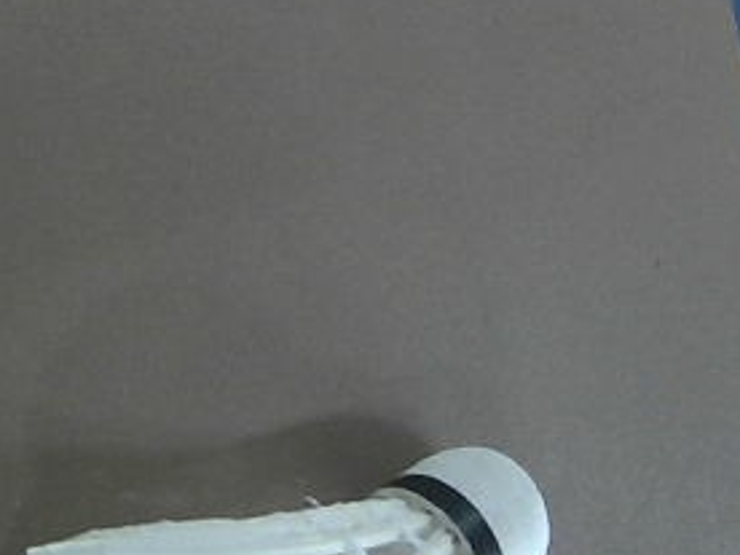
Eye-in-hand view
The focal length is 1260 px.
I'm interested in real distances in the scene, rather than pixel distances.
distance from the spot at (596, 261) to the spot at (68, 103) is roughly 11 cm
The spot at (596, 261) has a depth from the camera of 25 cm.
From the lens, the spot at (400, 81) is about 23 cm away.
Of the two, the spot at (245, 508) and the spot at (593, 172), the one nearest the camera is the spot at (245, 508).
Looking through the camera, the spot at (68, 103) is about 20 cm away.
